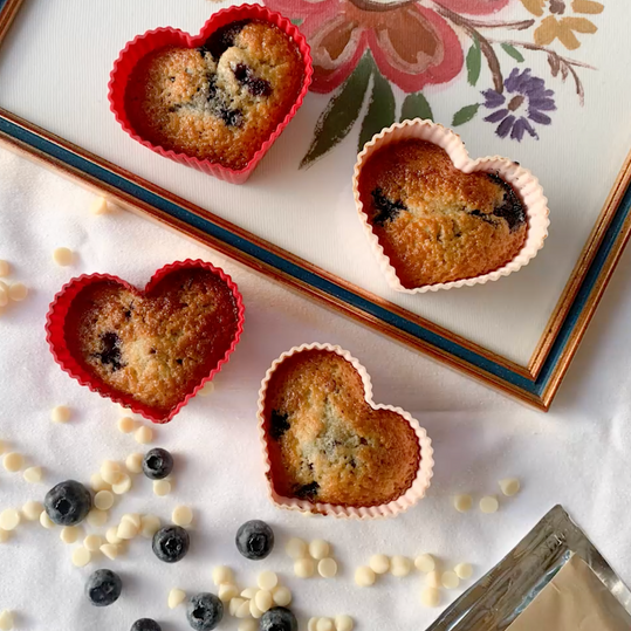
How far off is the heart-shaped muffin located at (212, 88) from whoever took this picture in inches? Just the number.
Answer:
14
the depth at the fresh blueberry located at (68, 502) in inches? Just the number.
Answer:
15
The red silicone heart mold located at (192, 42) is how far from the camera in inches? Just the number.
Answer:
14
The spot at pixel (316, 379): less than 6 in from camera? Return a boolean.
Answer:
false
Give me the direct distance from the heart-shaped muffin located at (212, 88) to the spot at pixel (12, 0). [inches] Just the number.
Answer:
3
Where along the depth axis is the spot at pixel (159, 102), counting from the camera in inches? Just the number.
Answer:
15
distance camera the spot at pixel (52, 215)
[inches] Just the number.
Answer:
15
